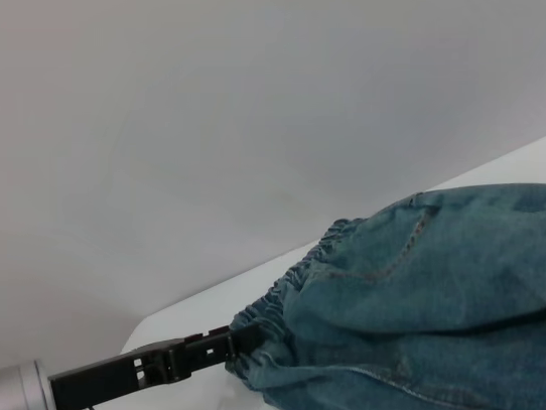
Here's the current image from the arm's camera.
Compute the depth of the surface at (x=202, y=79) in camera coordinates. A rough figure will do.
47 cm.
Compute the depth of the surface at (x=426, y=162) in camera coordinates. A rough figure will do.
47 cm.
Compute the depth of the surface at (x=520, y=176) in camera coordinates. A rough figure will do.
41 cm.
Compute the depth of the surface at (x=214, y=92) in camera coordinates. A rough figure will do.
48 cm.
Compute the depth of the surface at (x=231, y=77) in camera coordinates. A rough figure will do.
46 cm.
